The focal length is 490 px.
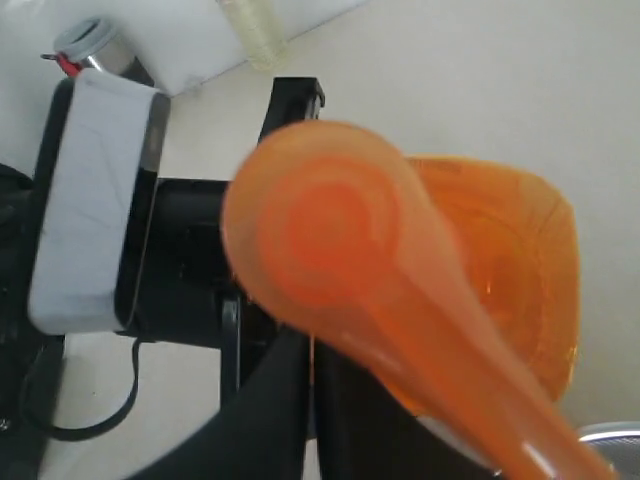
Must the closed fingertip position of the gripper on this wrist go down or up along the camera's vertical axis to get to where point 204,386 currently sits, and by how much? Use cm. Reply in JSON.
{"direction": "down", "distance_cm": 9.8}

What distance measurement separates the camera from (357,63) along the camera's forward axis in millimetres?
679

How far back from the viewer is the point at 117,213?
0.440 feet

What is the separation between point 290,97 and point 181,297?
104 millimetres

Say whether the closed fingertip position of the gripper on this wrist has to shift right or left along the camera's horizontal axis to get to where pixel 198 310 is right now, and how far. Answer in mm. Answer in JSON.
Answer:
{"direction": "left", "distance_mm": 42}

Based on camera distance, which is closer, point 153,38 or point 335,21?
point 153,38

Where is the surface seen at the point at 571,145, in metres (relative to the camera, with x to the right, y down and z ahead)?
(0.221, -0.066, 0.435)

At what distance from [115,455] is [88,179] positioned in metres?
0.32

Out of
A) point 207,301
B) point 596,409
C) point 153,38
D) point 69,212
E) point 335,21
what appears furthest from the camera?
point 335,21

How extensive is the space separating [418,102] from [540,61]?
13.3 centimetres

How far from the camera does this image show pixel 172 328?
0.18 metres

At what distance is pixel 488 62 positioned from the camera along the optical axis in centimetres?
56.9

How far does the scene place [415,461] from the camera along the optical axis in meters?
0.06

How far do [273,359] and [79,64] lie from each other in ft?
2.16

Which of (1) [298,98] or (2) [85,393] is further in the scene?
(2) [85,393]

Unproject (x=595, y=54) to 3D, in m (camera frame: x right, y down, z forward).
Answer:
(0.283, -0.171, 0.509)

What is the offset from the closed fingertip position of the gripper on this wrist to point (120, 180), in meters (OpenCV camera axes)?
(-0.054, -0.043, 0.016)

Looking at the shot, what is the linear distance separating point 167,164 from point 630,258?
1.774 feet

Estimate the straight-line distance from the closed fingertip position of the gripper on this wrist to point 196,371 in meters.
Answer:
0.31

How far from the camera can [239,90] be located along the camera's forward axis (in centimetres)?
75.7

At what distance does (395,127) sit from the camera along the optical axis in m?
0.54

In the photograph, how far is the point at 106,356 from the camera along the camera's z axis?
0.45m

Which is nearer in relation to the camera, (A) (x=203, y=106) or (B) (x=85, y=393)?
(B) (x=85, y=393)

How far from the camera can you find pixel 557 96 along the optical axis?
19.12 inches

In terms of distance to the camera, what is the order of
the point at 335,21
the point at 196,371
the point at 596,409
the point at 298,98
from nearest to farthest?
the point at 298,98
the point at 596,409
the point at 196,371
the point at 335,21

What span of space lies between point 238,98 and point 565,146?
0.47 m

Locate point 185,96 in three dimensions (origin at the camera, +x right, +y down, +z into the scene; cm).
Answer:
(-21.7, -20.4, 80.9)
